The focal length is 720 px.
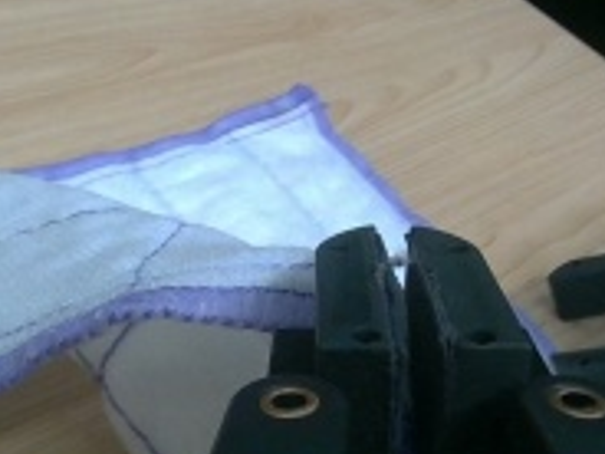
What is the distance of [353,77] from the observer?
1.170 feet

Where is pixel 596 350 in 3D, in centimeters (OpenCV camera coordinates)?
(9.6, 4.0, 22.7)

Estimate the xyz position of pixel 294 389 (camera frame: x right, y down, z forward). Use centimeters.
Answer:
(-0.1, 1.7, 7.3)

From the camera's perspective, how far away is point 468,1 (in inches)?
18.31

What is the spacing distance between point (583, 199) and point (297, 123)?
14.5cm

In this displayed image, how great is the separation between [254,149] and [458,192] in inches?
3.64

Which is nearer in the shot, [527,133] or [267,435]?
[267,435]

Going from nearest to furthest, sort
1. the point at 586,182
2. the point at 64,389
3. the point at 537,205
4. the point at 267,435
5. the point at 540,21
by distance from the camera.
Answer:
the point at 267,435 → the point at 64,389 → the point at 537,205 → the point at 586,182 → the point at 540,21

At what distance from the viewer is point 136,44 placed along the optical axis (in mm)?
324

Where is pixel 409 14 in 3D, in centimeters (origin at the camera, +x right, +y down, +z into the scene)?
(6.3, -12.5, 42.6)

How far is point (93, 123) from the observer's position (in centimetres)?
27.8

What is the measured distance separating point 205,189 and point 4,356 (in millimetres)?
132

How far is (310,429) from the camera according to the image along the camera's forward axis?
67 millimetres

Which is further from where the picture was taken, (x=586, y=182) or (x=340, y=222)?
(x=586, y=182)

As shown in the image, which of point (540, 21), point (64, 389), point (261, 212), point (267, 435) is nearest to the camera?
point (267, 435)

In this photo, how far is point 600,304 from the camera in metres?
0.268

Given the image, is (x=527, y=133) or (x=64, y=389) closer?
(x=64, y=389)

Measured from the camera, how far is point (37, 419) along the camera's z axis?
0.189 metres

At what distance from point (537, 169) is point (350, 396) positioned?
296 millimetres

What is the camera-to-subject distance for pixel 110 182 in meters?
0.252

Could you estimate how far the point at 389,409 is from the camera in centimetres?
7.8

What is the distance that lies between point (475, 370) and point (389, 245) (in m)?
0.200

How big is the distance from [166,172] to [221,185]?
21mm
